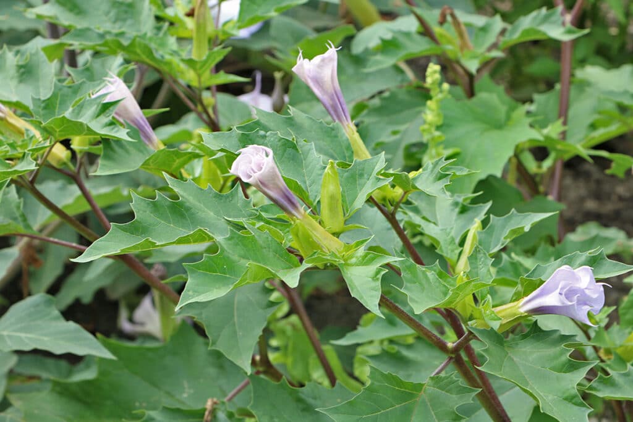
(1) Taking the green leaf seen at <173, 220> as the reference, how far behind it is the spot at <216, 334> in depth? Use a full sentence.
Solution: Along the optical axis, the spot at <216, 334> is offset behind the green leaf seen at <173, 220> by 8.5 cm.
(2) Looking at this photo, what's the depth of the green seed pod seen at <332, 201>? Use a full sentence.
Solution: The picture puts the green seed pod seen at <332, 201> at a depth of 52.0 cm.
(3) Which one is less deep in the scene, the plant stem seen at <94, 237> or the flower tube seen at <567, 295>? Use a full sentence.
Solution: From the camera's viewpoint, the closer of the plant stem seen at <94, 237> and the flower tube seen at <567, 295> is the flower tube.
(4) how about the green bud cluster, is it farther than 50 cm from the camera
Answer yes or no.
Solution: yes
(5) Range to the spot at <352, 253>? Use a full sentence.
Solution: The distance between the lens and the spot at <352, 253> is 50.9 cm.
